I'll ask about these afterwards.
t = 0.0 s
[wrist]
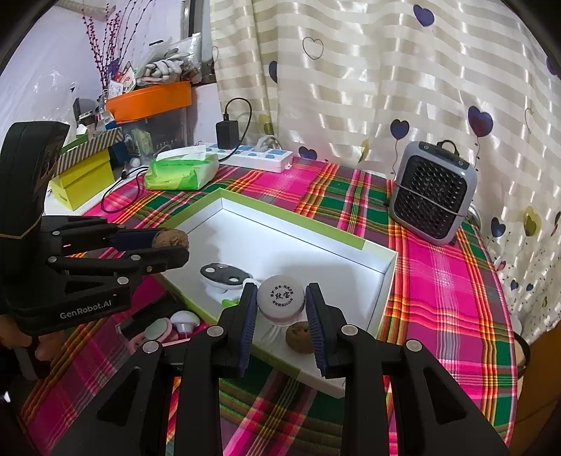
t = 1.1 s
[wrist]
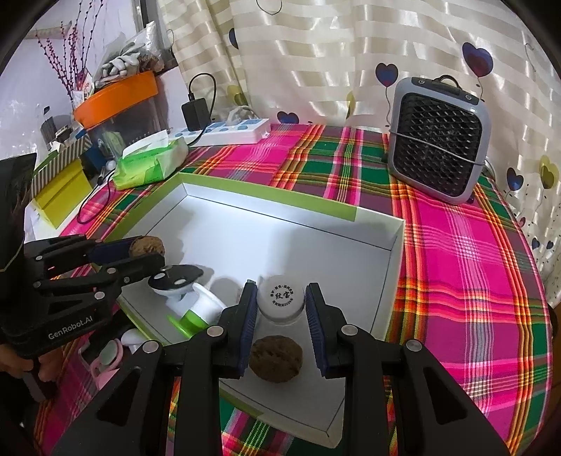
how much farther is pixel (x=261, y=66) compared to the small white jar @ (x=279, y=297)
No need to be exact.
20 cm
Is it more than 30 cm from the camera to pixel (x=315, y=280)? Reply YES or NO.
NO
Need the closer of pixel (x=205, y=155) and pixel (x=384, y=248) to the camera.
Pixel (x=384, y=248)
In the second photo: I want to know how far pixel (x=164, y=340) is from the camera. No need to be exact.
13 cm
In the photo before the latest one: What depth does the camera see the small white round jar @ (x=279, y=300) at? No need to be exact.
11 cm
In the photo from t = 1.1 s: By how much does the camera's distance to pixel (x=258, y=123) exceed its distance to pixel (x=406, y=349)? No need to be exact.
30 cm
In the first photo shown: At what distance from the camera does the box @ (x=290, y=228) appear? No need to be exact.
26 cm
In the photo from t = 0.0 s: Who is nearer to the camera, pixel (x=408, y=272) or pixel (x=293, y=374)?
Pixel (x=293, y=374)
